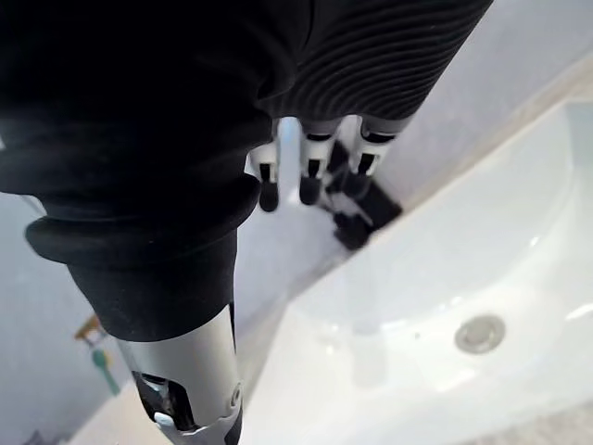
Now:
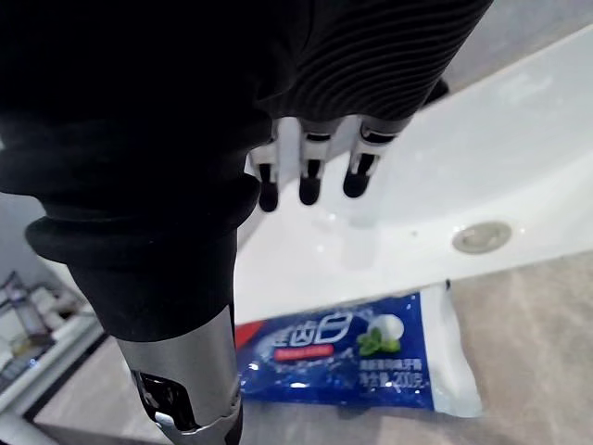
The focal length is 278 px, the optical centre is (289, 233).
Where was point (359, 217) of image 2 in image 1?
[362, 321]
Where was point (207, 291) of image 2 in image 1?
on the gripper
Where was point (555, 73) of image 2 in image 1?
[487, 179]
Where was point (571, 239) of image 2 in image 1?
[553, 334]
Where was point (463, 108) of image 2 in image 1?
[420, 218]
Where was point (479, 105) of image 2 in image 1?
[432, 213]
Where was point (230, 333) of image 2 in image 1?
on the gripper
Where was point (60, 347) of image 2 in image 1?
out of view
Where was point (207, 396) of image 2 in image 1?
on the gripper
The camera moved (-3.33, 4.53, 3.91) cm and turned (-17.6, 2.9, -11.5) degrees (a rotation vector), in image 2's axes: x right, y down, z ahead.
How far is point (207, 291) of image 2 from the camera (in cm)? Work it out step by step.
Match in image 1: it moves with the camera, so can't triangulate
Estimated depth ≈ 6.2 cm
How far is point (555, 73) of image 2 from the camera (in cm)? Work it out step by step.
Match in image 1: (487, 179)
Lens distortion: too large to triangulate
Estimated depth ≈ 27.3 cm
